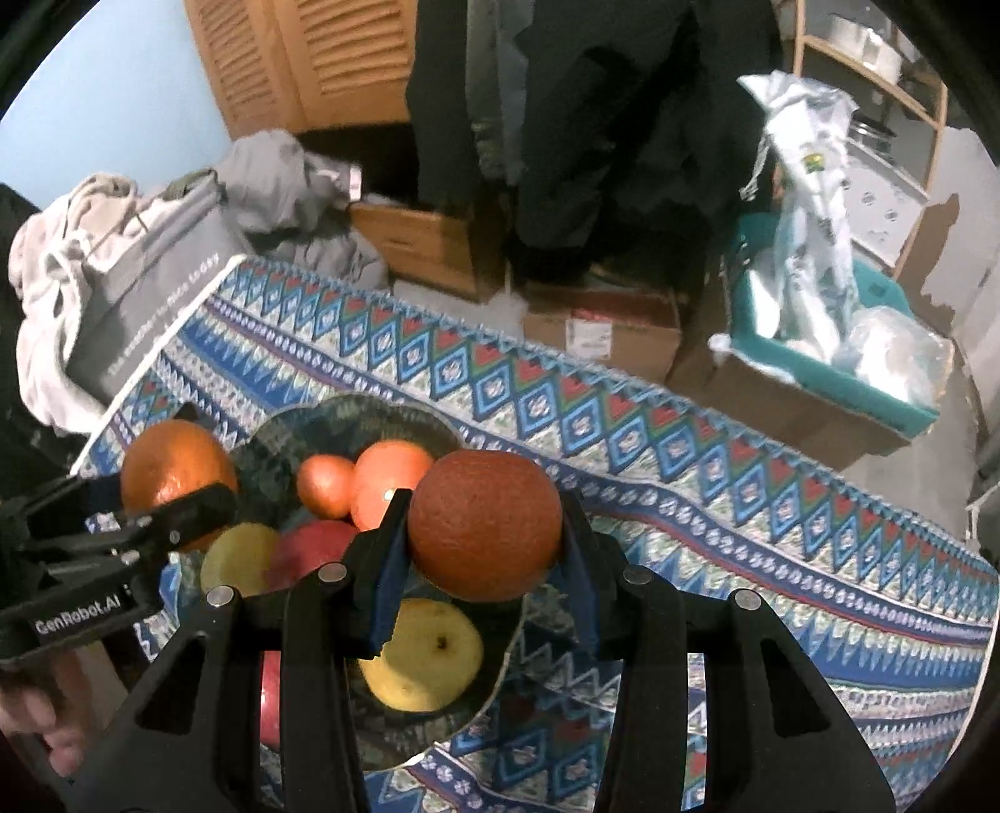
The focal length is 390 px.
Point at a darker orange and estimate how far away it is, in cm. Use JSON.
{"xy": [485, 521], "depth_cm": 9.0}
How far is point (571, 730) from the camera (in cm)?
14.9
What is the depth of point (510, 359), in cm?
29.3
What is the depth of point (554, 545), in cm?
9.5
